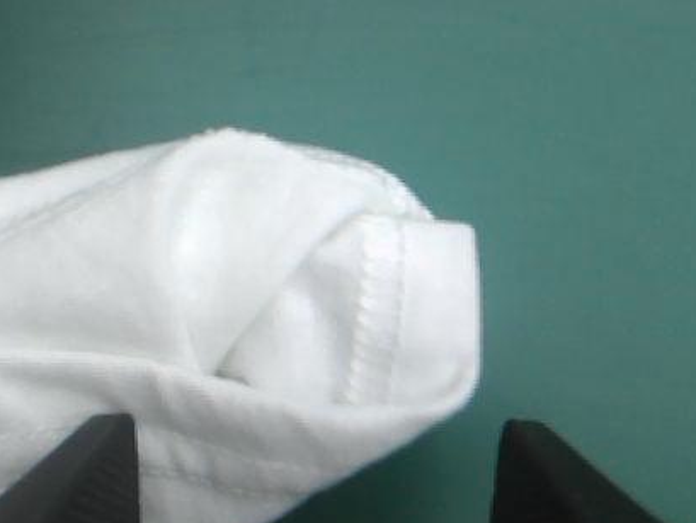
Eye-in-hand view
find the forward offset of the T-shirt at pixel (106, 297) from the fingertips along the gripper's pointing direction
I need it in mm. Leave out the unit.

15

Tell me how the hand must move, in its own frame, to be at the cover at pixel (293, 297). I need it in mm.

left: 4, up: 21, forward: 18

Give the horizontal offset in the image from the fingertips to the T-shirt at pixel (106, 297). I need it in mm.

left: 32

